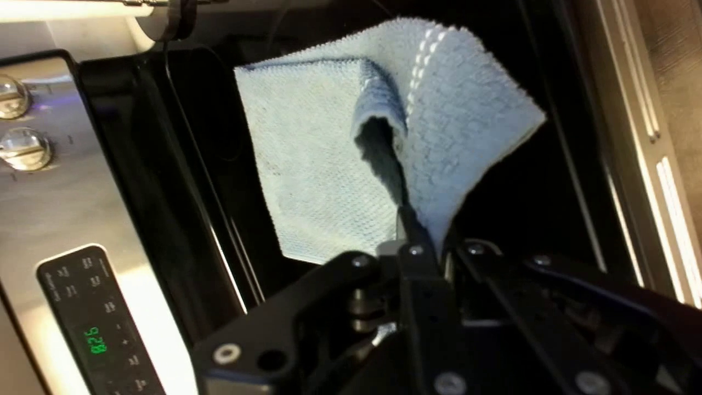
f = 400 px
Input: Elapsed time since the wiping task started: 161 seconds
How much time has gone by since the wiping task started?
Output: 161 seconds have gone by since the wiping task started.
Input: Point x=197, y=282 is how far from the camera?
Output: 596 millimetres
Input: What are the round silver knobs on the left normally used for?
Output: They are normally turned to control the heat of the stove's burners.
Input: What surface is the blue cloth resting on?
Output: A glossy black stovetop.
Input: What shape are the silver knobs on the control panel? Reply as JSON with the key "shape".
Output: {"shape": "round"}
Input: Checking: how far is the towel seen at x=317, y=159 from my camera right now?
Output: 363 millimetres
Input: How far into the scene is point x=129, y=215, counting from the camera?
Output: 521 millimetres
